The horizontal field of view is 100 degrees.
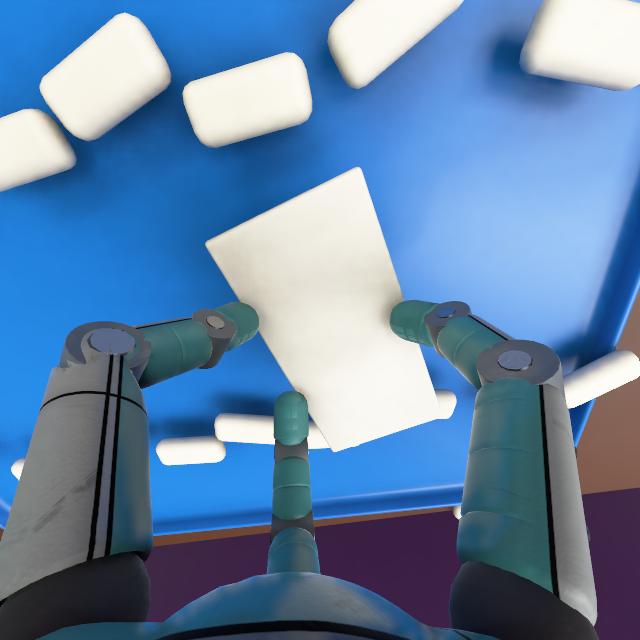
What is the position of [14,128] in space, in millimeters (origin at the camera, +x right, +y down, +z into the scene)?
(-130, -81, 114)

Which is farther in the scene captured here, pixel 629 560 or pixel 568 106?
pixel 629 560

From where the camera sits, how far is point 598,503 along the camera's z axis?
51.0 centimetres

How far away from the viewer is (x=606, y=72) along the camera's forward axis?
10.8 cm

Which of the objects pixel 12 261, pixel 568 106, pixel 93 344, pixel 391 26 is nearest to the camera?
pixel 93 344

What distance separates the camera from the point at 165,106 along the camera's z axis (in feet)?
0.441

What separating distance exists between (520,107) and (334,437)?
0.202 meters

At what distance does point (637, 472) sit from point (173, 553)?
0.811 meters

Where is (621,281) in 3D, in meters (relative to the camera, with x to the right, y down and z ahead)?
(0.191, -0.024, 0.170)

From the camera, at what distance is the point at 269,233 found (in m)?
0.110

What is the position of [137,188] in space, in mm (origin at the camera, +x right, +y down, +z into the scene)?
(-103, -74, 151)

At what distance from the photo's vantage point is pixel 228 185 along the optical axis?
15.1cm

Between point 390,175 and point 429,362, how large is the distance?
13.6cm

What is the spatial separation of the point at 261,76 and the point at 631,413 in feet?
1.260

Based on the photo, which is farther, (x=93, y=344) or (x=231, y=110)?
(x=231, y=110)

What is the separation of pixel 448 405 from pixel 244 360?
0.500 ft

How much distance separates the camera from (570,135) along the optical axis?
0.462ft

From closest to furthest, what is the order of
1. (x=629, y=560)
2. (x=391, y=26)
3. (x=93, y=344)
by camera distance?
(x=93, y=344) < (x=391, y=26) < (x=629, y=560)

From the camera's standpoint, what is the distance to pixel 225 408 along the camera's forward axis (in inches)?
9.04

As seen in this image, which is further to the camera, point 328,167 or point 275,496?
point 328,167

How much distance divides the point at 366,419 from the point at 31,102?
0.239 metres

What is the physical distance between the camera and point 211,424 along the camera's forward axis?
23.8 centimetres

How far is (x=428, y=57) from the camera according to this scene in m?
0.126
